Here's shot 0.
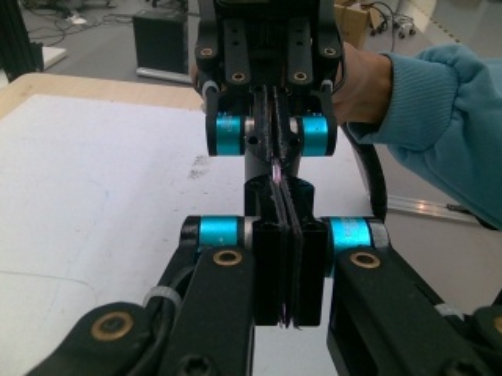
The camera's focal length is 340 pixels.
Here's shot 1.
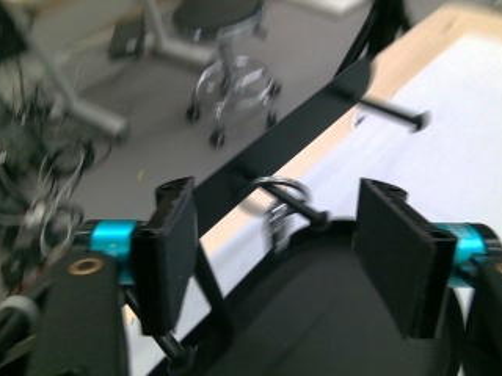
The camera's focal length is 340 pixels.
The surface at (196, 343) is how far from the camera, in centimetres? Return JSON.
{"result_cm": 27.3}
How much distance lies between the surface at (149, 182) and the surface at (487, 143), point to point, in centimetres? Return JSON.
{"result_cm": 115.1}
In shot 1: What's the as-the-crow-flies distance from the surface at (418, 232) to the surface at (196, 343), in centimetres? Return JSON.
{"result_cm": 24.4}
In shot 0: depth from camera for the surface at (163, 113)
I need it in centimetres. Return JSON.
{"result_cm": 52.8}
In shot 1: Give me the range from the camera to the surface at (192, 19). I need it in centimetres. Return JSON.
{"result_cm": 108.8}
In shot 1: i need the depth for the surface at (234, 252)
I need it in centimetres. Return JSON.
{"result_cm": 33.5}
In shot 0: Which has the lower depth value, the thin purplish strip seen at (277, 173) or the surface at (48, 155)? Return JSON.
{"result": "thin purplish strip seen at (277, 173)"}
